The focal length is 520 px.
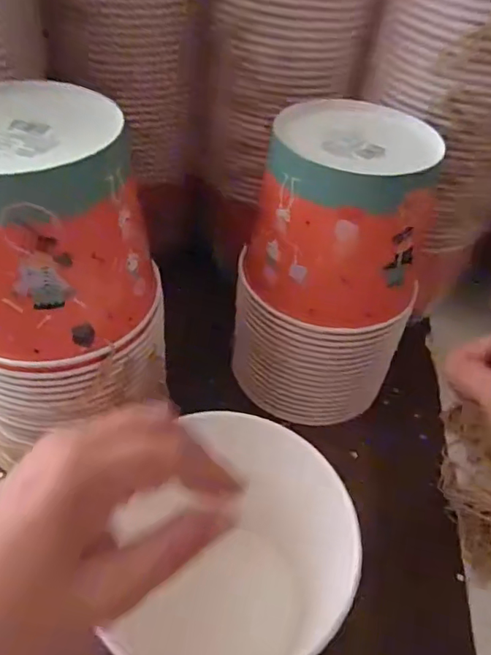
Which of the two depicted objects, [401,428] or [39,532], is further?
[401,428]

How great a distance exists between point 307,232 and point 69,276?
0.570 ft

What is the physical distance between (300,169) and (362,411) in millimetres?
288

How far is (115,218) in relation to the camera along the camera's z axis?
32.6 cm

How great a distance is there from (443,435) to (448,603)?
0.157 meters

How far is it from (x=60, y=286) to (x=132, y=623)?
7.61 inches

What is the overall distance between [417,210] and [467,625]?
325 mm

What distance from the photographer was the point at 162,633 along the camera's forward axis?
0.257 meters

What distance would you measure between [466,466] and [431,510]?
2.28 inches

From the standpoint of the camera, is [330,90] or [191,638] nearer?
[191,638]

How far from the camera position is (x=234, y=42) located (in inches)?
18.48

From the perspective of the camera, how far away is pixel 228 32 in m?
0.465

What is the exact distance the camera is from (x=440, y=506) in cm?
46.8

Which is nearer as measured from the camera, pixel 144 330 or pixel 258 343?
pixel 144 330

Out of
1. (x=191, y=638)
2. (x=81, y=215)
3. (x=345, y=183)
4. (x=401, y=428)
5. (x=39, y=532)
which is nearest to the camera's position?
(x=39, y=532)

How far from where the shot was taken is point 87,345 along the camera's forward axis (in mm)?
356

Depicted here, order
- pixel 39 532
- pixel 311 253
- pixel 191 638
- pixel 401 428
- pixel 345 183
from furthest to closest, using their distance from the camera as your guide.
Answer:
pixel 401 428 > pixel 311 253 > pixel 345 183 > pixel 191 638 > pixel 39 532

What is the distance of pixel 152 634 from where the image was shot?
0.255 metres

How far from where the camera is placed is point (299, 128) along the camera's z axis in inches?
16.12

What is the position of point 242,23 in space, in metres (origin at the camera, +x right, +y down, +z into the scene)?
(-0.003, -0.268, 0.457)

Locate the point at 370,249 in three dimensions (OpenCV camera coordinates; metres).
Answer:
(0.093, -0.058, 0.386)

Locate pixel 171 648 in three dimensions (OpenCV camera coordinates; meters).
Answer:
(-0.037, 0.159, 0.258)

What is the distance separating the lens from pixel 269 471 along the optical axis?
1.063ft
